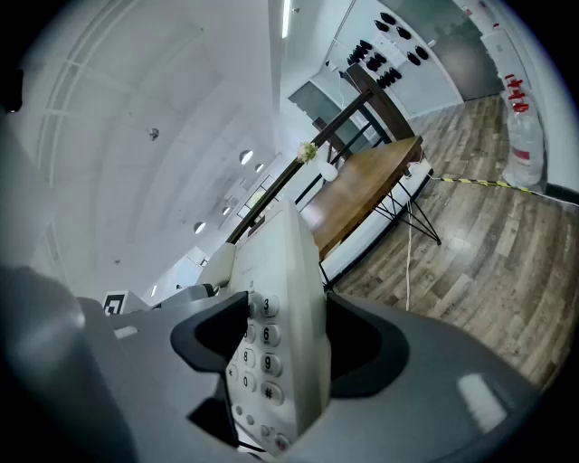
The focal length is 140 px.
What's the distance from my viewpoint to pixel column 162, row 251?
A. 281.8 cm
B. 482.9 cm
B.
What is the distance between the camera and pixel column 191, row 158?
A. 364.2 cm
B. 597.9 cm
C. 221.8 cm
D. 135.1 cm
A.
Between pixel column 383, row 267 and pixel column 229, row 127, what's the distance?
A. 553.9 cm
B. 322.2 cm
A.
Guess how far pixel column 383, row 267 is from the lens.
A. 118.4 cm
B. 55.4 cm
A.
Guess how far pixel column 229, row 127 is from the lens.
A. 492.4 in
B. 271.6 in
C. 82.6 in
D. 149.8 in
D.
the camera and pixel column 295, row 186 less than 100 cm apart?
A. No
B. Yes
A.
